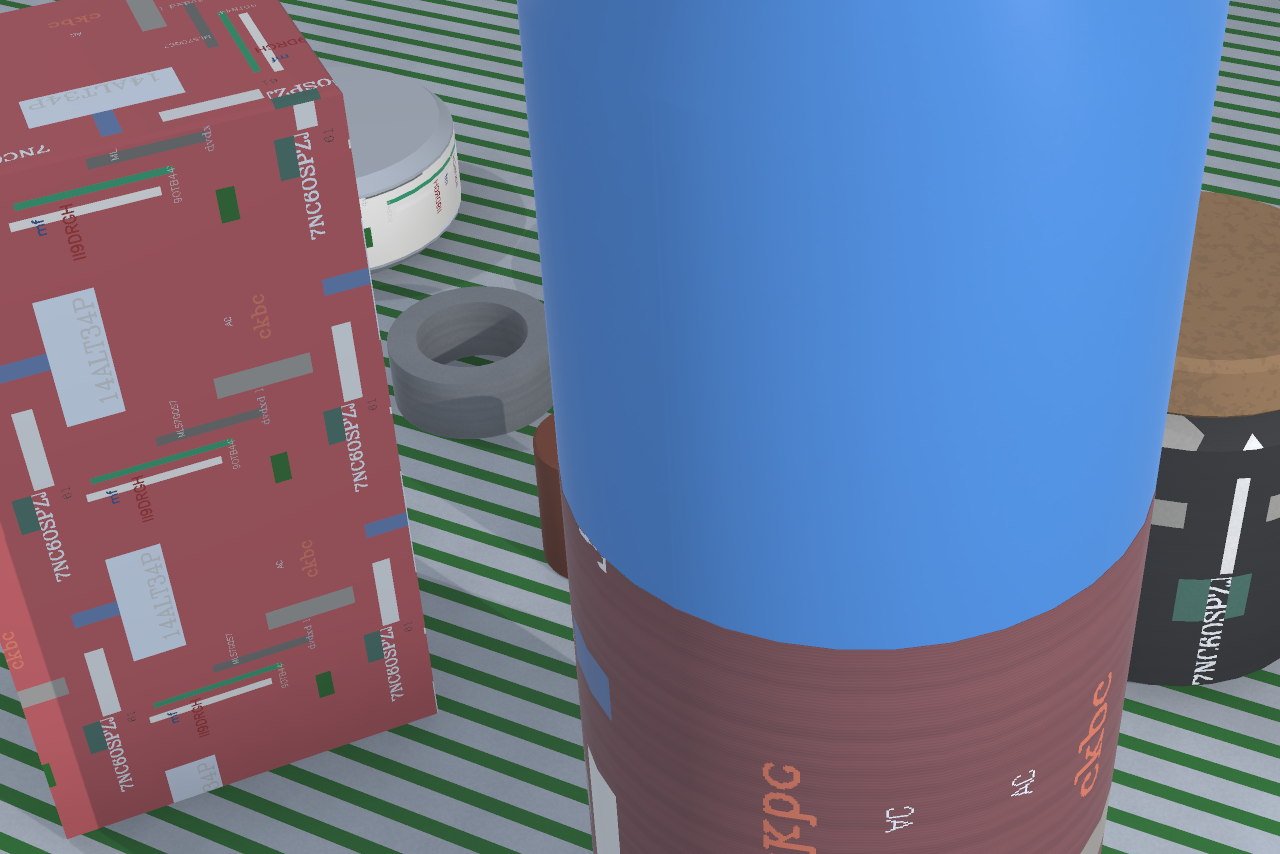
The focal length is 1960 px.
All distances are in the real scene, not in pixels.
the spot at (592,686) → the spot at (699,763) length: 0.025 m
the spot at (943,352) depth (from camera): 0.228 m
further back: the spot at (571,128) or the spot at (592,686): The spot at (592,686)
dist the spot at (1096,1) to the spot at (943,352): 0.043 m
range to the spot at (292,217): 0.374 m
